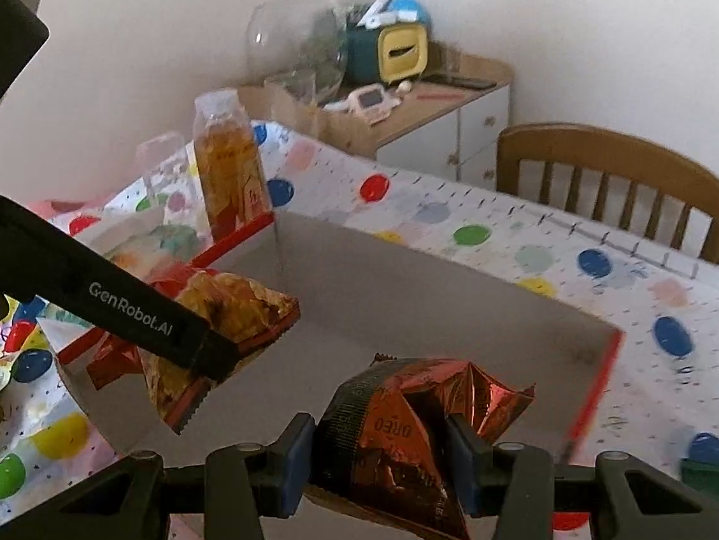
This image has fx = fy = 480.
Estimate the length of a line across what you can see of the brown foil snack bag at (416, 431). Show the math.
Real size ≈ 4.9 cm
Edges: (379, 522), (447, 359)
Size in the image = √((447 − 379)² + (522 − 359)²) = 177 px
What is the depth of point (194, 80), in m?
0.740
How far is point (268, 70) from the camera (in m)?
0.756
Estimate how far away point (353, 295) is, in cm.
36.6
